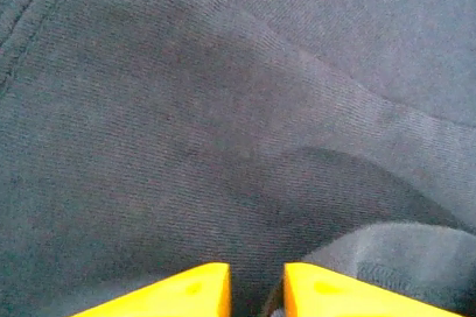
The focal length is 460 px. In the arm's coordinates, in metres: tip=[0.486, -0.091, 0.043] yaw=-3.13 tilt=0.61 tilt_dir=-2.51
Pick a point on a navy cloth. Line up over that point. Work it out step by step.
Navy cloth: pixel (249, 51)
Spot straight below the gripper: (219, 256)
Offset right in the image ≈ 0.008 m
Offset up in the image ≈ 0.048 m
Image right, in the arm's axes = (cos(yaw), sin(yaw)) = (cos(-3.13), sin(-3.13)) = (-1.000, -0.012)
Image up, in the arm's axes = (-sin(yaw), cos(yaw)) = (0.012, -1.000)
Move = offset right * image right + offset up * image up = 0.008 * (-1.000, -0.012) + 0.048 * (0.012, -1.000) = (-0.007, -0.048) m
New position = tip + move = (0.486, -0.091) + (-0.007, -0.048) = (0.479, -0.139) m
Length of the move = sqrt((-0.007)^2 + (-0.048)^2) = 0.049 m
Lined up before moving (within 0.02 m)? 0.049 >= 0.02, so no
